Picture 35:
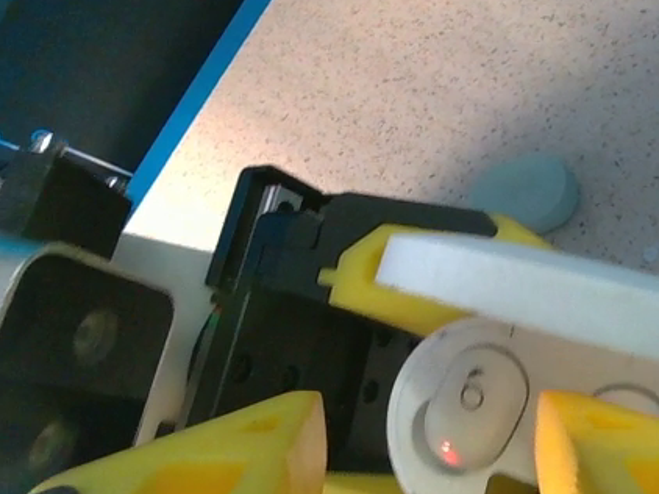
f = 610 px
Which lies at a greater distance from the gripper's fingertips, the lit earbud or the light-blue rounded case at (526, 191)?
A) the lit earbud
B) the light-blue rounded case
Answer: B
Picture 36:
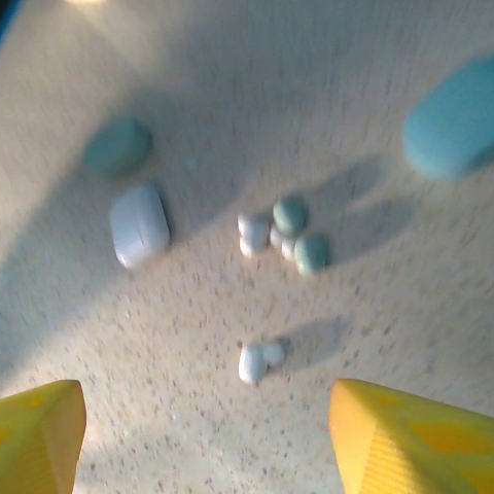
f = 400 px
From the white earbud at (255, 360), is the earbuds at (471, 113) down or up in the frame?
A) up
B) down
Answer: A
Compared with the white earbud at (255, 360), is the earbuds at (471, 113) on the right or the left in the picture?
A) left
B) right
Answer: B
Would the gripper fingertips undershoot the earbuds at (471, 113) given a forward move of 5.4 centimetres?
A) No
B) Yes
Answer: B
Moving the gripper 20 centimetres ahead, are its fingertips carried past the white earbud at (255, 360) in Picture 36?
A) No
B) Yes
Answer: B
